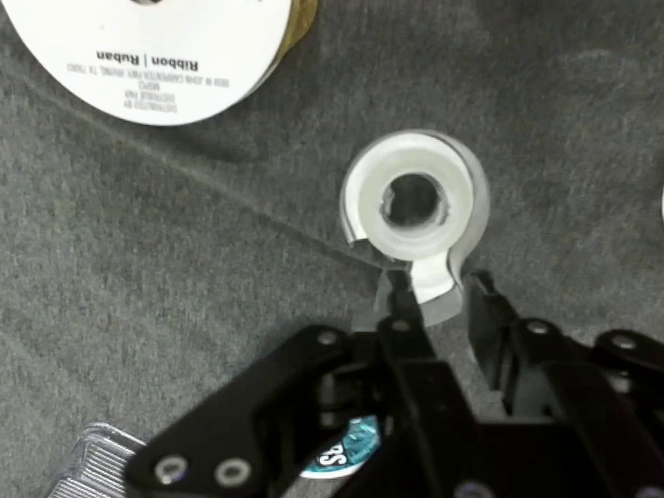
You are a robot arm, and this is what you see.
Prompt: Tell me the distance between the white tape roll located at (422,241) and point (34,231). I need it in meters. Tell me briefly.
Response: Looks like 0.177 m.

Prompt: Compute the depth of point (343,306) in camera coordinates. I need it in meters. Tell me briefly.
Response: The depth is 0.245 m.

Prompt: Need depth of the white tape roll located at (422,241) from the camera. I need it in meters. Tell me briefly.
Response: Roughly 0.210 m.

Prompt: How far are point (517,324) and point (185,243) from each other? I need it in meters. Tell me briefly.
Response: I get 0.160 m.

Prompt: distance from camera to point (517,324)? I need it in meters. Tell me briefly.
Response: Roughly 0.130 m from the viewpoint.

